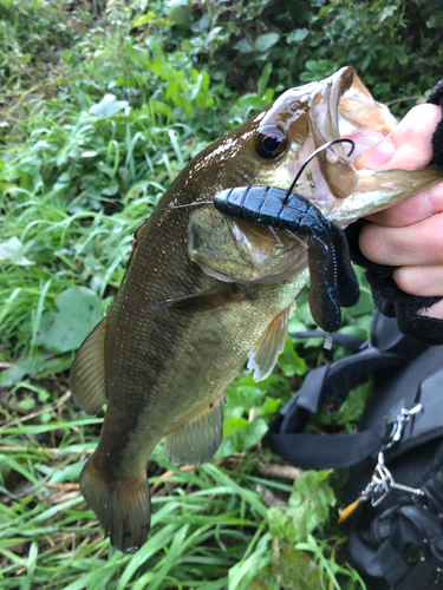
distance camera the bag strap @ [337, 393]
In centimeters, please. About 44.3 centimetres
